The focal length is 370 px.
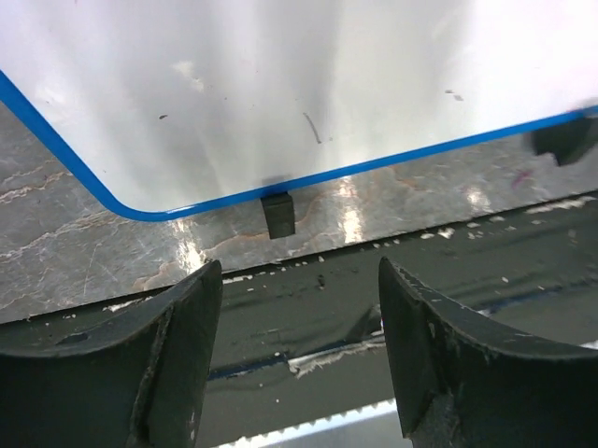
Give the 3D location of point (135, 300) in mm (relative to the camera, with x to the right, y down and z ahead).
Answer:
(-91, 41, 197)

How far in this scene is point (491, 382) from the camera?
65mm

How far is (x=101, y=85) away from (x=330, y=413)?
228 mm

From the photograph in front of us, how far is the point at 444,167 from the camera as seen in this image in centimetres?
19.8

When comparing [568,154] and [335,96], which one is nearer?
[335,96]

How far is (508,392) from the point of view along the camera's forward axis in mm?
61

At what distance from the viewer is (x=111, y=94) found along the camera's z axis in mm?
109

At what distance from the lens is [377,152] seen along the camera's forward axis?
0.159m

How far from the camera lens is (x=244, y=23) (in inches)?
4.01

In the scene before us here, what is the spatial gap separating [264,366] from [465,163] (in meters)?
0.165

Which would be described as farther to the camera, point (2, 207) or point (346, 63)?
point (2, 207)

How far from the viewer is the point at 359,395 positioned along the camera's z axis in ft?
0.784

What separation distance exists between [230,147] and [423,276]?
0.465 ft

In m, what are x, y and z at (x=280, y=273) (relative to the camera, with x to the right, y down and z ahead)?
(-0.013, 0.027, 0.204)

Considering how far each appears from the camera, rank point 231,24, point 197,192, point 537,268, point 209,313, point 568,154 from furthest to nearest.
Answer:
point 537,268 → point 568,154 → point 197,192 → point 209,313 → point 231,24

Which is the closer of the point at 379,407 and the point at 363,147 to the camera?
the point at 363,147

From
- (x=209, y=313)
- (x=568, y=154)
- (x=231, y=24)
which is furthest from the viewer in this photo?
(x=568, y=154)

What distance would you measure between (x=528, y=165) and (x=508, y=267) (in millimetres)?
64

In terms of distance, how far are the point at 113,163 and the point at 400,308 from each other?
0.112 m

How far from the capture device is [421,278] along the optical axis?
0.219 meters

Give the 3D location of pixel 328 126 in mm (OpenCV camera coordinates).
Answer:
(9, -38, 141)

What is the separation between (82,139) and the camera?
0.391ft

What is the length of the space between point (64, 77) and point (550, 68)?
17.1cm
